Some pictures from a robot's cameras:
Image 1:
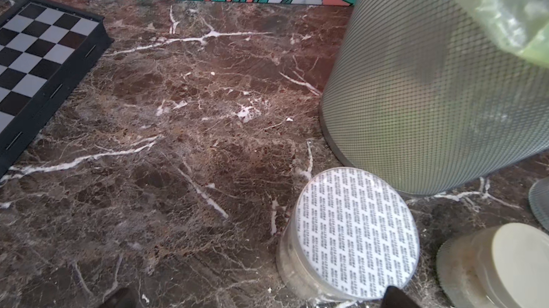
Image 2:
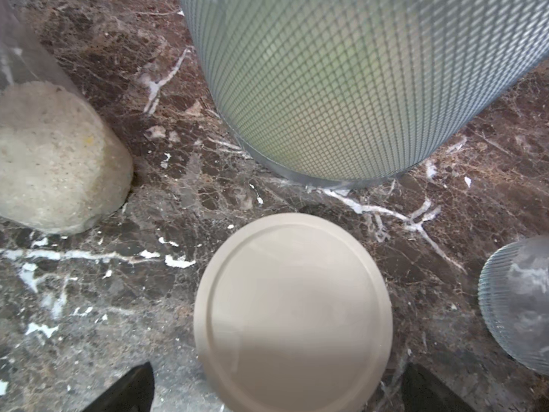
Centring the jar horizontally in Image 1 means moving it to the left.
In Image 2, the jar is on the left.
